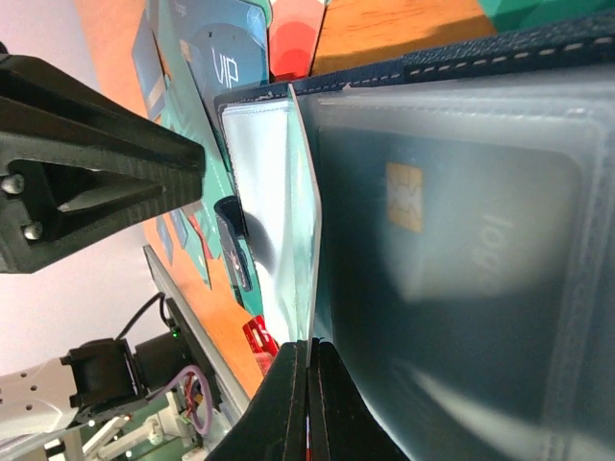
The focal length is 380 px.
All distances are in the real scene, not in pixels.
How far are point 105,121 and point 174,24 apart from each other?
0.059 meters

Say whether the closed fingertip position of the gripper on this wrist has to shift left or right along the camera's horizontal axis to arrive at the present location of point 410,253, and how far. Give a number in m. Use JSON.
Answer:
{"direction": "right", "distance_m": 0.022}

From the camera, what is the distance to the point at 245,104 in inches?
4.62

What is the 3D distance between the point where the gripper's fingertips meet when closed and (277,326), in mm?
63

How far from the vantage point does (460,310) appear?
72 mm

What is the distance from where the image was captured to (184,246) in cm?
34.3

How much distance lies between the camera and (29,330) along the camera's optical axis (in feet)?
2.239

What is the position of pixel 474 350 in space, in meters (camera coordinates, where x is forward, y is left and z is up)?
(0.072, -0.033, -0.024)

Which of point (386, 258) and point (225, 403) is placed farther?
point (225, 403)

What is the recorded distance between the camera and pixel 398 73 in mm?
69

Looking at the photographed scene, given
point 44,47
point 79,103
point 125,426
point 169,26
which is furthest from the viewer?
point 125,426

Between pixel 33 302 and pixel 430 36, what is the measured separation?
812mm

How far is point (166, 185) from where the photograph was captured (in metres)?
0.147

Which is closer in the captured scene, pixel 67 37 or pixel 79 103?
pixel 79 103

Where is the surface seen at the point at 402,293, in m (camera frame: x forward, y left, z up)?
(0.086, -0.022, -0.015)

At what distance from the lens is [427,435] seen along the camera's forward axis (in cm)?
9.6

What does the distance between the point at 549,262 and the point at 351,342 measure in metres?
0.073

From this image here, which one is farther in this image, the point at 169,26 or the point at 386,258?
the point at 169,26

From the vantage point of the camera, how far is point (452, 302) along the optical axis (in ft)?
0.241

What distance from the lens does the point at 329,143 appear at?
0.092m

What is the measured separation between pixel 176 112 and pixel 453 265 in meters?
0.192

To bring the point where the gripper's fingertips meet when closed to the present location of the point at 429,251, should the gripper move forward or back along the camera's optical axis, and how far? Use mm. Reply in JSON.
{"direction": "back", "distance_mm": 21}

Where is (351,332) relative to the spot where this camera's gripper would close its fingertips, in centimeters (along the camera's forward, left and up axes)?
(1.9, -1.3, 0.2)

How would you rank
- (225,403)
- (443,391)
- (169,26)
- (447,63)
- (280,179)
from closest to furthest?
1. (447,63)
2. (443,391)
3. (280,179)
4. (169,26)
5. (225,403)

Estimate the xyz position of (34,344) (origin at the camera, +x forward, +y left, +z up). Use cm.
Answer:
(69.2, 50.1, -21.6)

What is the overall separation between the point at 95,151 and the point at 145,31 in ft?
0.444

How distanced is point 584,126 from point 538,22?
0.015m
